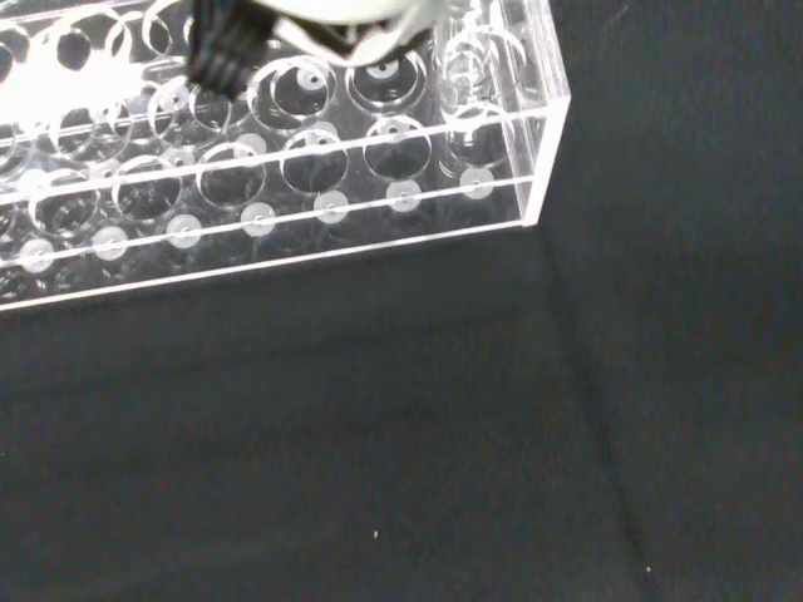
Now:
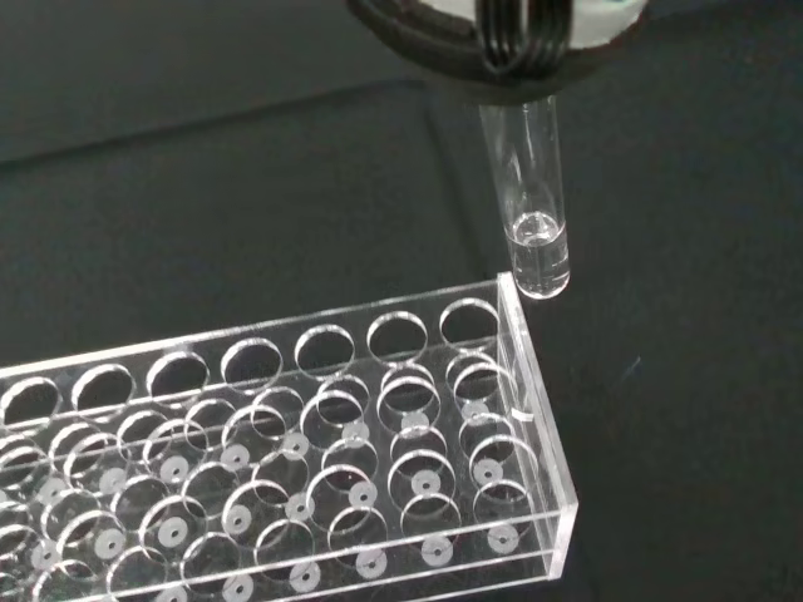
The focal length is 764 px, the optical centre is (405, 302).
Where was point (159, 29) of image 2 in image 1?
out of view
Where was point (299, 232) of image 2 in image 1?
out of view
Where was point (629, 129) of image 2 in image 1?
out of view
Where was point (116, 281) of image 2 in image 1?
out of view
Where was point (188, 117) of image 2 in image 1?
out of view
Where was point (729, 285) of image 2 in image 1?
out of view
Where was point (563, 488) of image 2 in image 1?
[554, 79]
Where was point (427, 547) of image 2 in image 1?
[392, 187]
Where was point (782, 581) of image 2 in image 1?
[778, 227]
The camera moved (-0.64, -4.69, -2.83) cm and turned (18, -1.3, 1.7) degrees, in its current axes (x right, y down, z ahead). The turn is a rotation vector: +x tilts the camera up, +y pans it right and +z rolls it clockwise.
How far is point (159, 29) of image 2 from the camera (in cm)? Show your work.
In image 1: out of view, so can't triangulate
Depth ~ 47.4 cm
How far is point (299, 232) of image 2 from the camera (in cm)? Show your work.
In image 1: out of view, so can't triangulate
Depth ~ 37.1 cm
